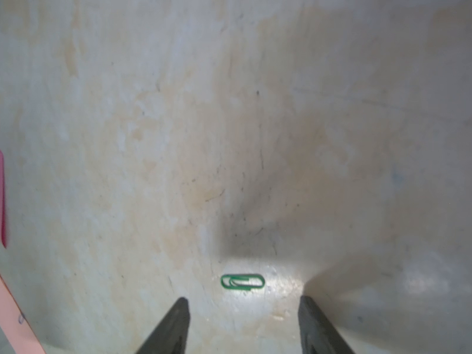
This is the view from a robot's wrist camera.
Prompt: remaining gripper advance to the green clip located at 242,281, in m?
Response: 0.012

